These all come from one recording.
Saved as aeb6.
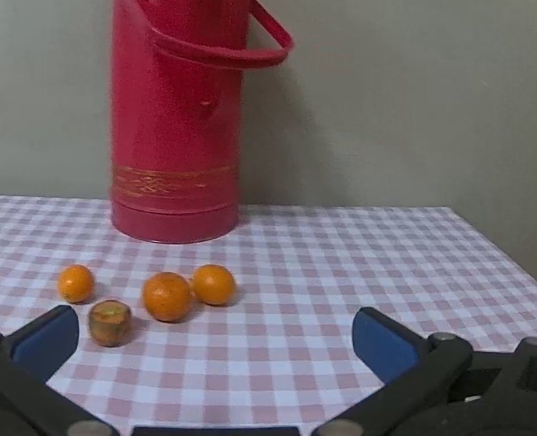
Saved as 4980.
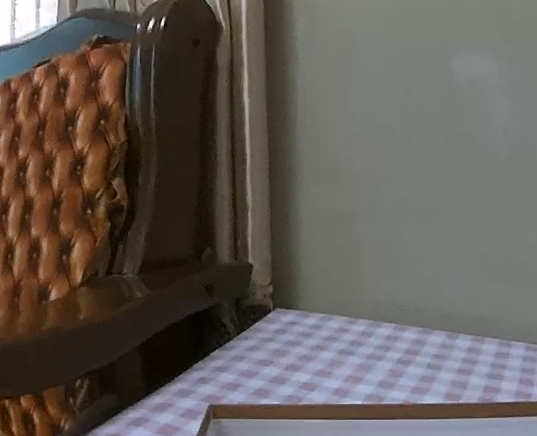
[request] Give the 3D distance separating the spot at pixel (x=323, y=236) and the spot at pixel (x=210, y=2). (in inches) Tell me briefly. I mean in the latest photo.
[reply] I'd say 13.4 inches.
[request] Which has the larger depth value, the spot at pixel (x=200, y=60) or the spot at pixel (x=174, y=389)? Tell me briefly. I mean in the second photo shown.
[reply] The spot at pixel (x=200, y=60) is the farther one.
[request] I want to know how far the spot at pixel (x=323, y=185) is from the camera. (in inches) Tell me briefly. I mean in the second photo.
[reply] 27.2 inches or so.
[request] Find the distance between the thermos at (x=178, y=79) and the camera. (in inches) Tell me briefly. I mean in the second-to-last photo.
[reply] It's roughly 15.2 inches from the lens.
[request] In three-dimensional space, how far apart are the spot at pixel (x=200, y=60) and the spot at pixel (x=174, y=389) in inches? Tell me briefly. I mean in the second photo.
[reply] Straight line: 15.5 inches.
